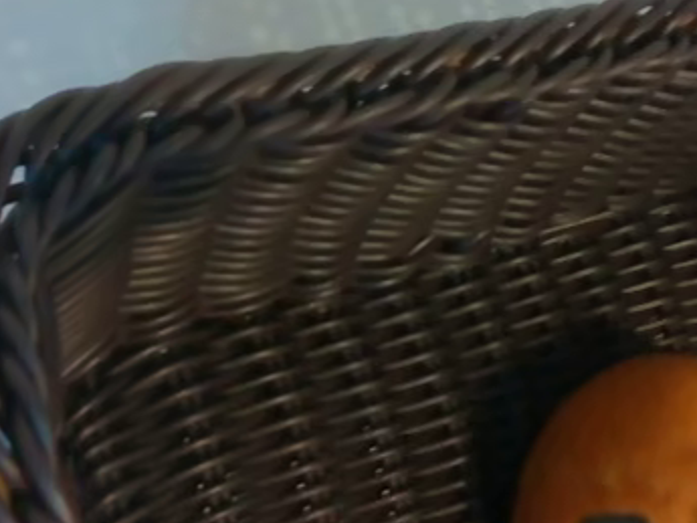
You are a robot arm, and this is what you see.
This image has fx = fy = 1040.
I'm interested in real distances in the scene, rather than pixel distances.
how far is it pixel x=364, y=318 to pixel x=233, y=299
About 2.3 centimetres.
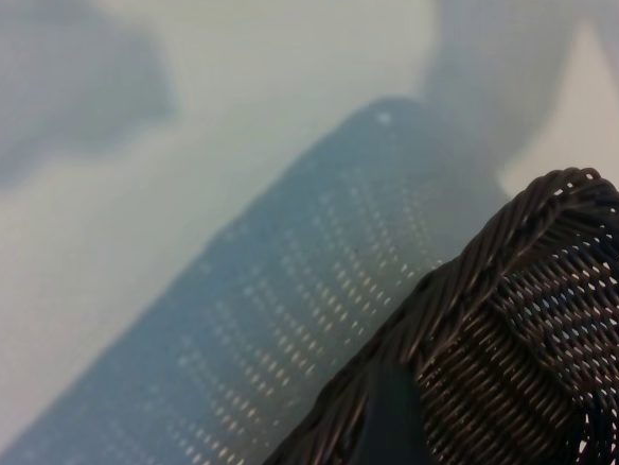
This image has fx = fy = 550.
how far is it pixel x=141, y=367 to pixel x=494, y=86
About 17.9 centimetres.
